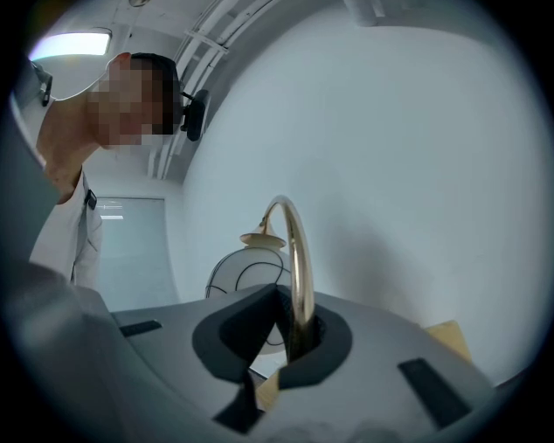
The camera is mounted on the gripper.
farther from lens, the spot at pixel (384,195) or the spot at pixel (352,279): the spot at pixel (352,279)
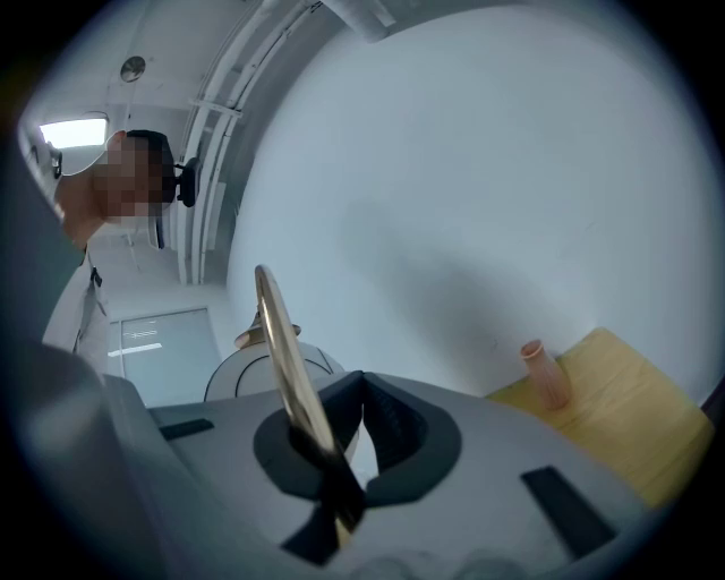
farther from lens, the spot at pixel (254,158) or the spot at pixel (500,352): the spot at pixel (254,158)
